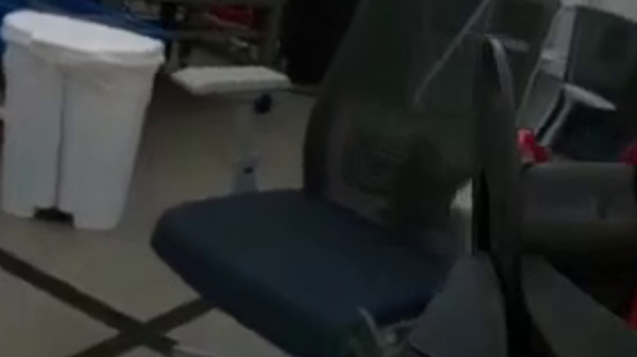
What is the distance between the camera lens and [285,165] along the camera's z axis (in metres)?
3.118

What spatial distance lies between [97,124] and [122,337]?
0.713 meters

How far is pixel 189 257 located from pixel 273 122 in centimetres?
230.6

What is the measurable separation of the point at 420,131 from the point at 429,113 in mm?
44

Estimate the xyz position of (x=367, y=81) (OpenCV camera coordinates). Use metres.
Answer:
(0.110, -0.210, 1.600)

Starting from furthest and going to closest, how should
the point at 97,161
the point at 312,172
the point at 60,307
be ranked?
the point at 97,161 → the point at 60,307 → the point at 312,172

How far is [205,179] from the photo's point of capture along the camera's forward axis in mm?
2999

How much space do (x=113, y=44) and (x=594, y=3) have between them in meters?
3.154

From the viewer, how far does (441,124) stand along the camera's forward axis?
1.517m

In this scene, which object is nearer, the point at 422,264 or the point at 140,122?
the point at 422,264

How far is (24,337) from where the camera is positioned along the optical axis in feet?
6.188

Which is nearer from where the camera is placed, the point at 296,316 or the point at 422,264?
the point at 296,316

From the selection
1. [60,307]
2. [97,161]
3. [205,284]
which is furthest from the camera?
[97,161]

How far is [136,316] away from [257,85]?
0.816m

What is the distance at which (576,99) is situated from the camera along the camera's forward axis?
2.862 metres

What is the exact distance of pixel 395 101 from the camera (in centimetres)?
157.2

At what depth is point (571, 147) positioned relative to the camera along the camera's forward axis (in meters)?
2.937

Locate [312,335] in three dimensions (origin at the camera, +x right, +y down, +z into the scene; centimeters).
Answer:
(-0.4, 24.6, 119.2)

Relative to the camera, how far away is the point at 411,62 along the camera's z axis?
1.545m

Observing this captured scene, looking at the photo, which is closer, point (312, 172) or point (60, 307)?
point (312, 172)

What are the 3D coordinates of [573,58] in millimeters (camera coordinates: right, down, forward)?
(1157, -547, 3218)

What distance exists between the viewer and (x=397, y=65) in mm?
1562

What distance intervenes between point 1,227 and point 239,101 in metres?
1.150
